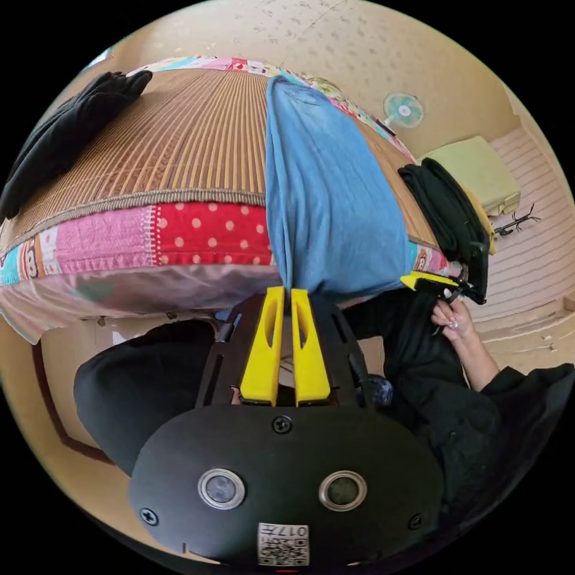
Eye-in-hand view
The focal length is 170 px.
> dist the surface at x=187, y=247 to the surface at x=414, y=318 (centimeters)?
54.2 cm
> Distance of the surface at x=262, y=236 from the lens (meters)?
0.154 m
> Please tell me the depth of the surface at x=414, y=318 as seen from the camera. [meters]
0.413 m
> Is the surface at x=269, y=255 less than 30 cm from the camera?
yes
